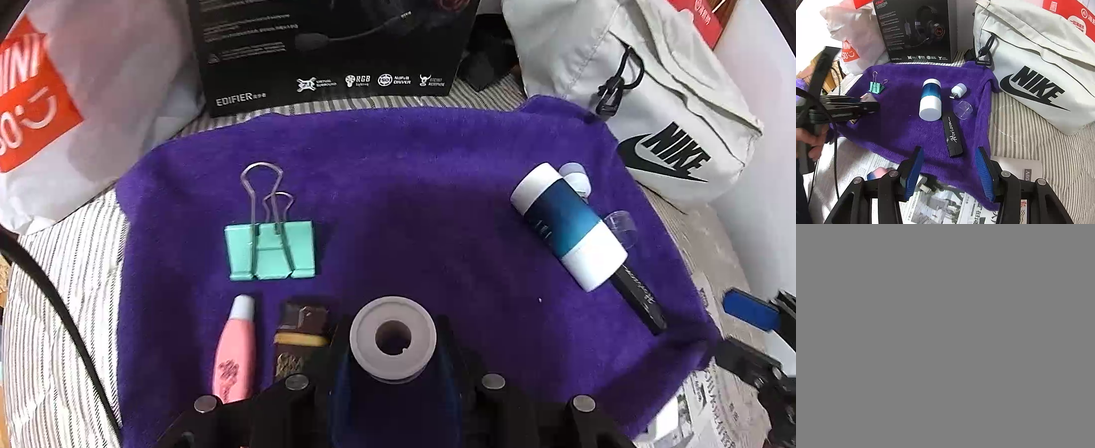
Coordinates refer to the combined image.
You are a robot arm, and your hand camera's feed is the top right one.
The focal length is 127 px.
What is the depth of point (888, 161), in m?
0.179
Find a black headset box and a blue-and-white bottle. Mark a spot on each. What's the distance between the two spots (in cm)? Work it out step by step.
Black headset box: pixel (916, 22), depth: about 24.3 cm
Blue-and-white bottle: pixel (931, 100), depth: about 19.6 cm
Gap in the image plane: about 21.7 cm
Depth gap = 24.3 - 19.6 = 4.7 cm
Total distance = sqrt(gap in the image plane^2 + depth gap^2) = sqrt(21.7^2 + 4.7^2) = 22.2 cm
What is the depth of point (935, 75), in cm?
26.8
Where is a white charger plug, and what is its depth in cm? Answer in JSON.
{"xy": [925, 188], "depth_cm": 13.8}
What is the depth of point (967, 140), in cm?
18.8
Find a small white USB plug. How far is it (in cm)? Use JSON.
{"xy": [958, 90], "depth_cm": 22.8}
